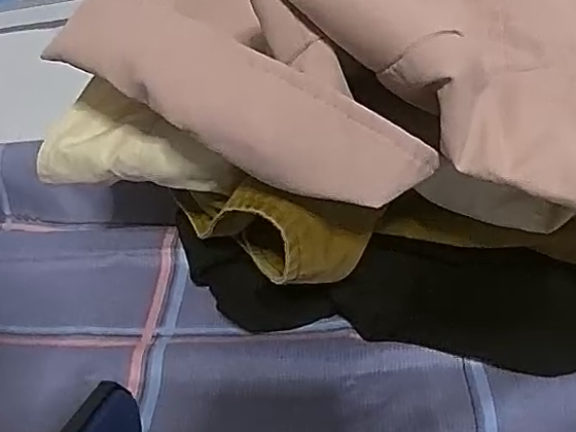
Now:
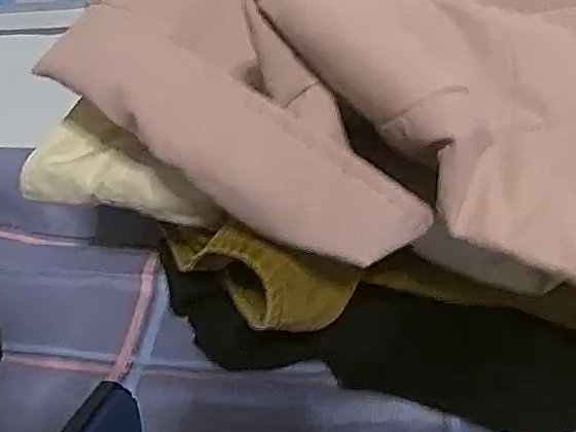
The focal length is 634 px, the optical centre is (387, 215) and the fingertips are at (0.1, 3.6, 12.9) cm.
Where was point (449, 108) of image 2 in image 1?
[444, 49]
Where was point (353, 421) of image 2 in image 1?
[374, 370]
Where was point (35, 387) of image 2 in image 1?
[62, 367]
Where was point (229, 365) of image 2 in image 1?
[251, 328]
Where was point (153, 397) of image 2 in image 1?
[179, 364]
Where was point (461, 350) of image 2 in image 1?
[475, 295]
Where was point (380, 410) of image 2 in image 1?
[400, 359]
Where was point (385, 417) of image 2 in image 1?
[405, 364]
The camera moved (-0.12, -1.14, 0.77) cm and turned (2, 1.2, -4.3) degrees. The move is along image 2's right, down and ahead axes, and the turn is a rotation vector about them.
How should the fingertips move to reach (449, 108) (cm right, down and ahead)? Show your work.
In image 1: (444, 49)
Lens distortion: too large to triangulate
Depth by eye ≈ 21.1 cm
Right of the camera = (x − centre x) × depth / focal length = (449 − 387) × 21.1 / 634 = 2.1 cm
Down from the camera = (y − centre y) × depth / focal length = (108 − 215) × 21.1 / 634 = -3.6 cm
From the fingertips = (right, down, depth) − fingertips = (2.1, -3.6, 21.1) − (0.1, 3.6, 12.9) = (2.0, -7.2, 8.2) cm
Would closing now pinch that exact spot? no
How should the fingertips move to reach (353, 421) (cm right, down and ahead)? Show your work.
In image 1: (374, 370)
Lens distortion: too large to triangulate
Depth by eye ≈ 25.4 cm
Right of the camera ≈ -1.4 cm
Down from the camera ≈ 8.6 cm
From the fingertips = (right, down, depth) − fingertips = (-1.4, 8.6, 25.4) − (0.1, 3.6, 12.9) = (-1.5, 5.0, 12.5) cm
Would closing now pinch that exact spot? no
